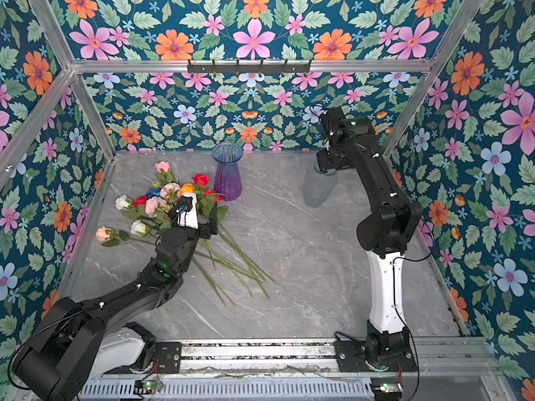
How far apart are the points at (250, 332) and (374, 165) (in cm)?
54.9
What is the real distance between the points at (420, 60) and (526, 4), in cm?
28.2
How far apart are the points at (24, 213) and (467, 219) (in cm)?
126.1
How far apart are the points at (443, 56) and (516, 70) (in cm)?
24.8
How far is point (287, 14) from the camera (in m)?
0.834
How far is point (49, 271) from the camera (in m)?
0.879
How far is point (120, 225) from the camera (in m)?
1.006
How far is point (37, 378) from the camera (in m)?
0.408
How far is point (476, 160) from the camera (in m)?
0.812
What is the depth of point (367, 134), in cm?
66.4
